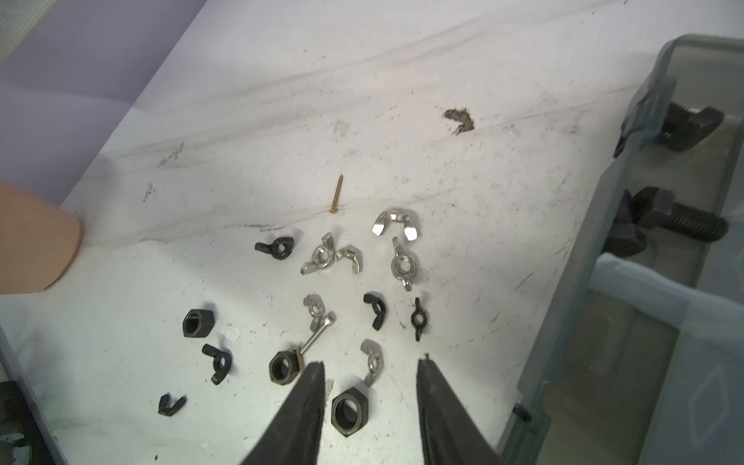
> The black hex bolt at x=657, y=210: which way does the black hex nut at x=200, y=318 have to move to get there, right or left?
right
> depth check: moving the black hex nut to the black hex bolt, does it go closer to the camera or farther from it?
closer
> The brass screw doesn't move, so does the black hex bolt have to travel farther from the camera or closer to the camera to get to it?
farther
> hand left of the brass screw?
nope
